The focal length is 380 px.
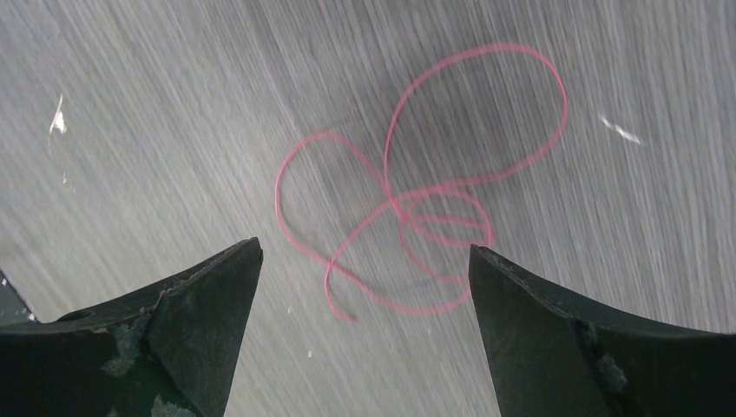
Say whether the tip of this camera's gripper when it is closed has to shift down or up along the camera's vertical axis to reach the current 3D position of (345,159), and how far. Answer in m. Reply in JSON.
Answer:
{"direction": "up", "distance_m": 0.043}

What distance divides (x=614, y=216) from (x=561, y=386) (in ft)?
0.477

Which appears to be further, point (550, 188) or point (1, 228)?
point (1, 228)

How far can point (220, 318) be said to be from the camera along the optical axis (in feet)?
0.372

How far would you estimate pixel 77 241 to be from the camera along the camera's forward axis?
231mm

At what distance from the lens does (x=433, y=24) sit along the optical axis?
17.2 centimetres

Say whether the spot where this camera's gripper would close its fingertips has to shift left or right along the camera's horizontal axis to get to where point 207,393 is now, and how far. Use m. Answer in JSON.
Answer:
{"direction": "left", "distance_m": 0.043}

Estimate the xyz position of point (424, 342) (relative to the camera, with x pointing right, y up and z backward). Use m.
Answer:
(0.034, -0.081, -0.230)

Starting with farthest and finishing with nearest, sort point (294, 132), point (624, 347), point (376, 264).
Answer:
point (376, 264) > point (294, 132) > point (624, 347)

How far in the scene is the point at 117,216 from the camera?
0.222 metres

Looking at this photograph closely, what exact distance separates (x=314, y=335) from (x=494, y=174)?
0.146 metres

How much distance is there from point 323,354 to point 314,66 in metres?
0.173

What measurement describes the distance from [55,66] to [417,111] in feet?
0.628

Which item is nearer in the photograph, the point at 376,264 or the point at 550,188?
the point at 550,188

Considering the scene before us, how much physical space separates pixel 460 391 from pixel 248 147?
19.8cm

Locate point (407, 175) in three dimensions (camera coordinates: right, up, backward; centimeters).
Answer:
(1.9, 1.8, -19.6)

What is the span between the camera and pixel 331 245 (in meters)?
0.214

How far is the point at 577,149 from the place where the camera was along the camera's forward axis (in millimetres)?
183

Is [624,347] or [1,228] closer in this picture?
[624,347]

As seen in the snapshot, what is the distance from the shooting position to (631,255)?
19.8 centimetres

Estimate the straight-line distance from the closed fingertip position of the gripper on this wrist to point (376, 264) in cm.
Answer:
6.8

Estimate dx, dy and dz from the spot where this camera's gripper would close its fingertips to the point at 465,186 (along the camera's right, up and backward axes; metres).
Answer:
(0.053, 0.029, -0.046)

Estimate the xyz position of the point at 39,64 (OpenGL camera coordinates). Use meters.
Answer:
(-0.175, 0.077, -0.196)

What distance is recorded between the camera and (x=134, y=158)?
20.9 cm

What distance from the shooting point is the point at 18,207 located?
0.745 feet

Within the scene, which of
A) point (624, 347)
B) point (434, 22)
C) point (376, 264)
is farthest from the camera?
point (376, 264)

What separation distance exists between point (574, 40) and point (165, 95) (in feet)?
0.663
